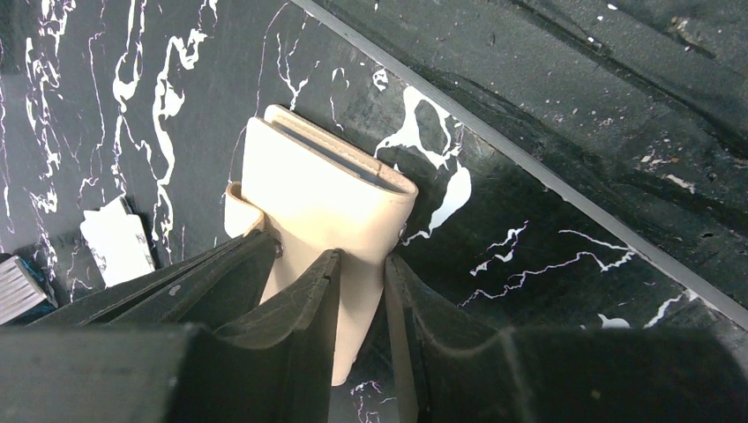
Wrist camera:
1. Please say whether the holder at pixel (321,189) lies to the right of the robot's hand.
no
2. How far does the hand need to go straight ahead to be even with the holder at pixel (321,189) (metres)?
0.016
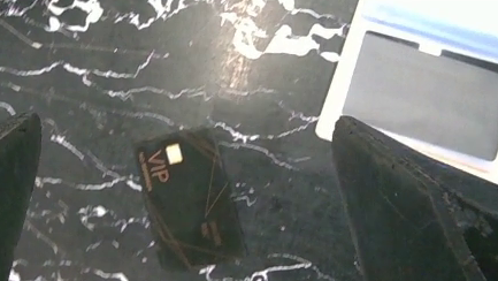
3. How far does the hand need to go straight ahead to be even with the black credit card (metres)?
0.059
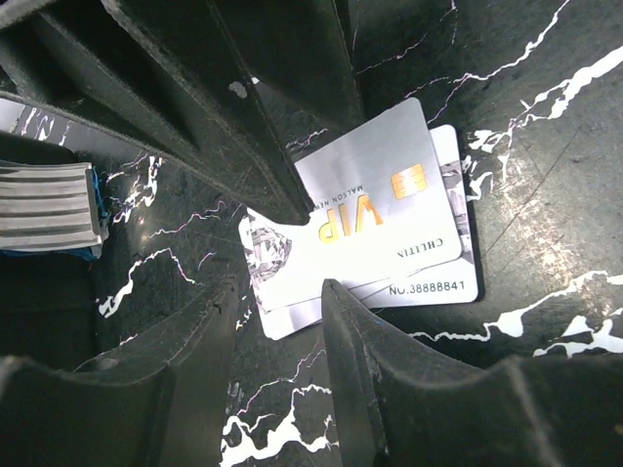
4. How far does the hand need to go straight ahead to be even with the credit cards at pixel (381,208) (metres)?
0.017
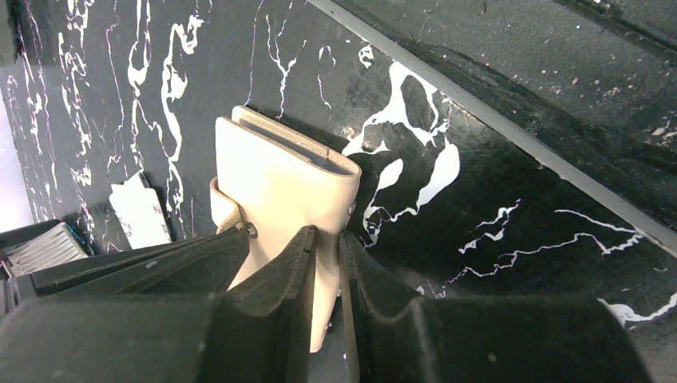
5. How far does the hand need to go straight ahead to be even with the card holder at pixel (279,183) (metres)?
0.016
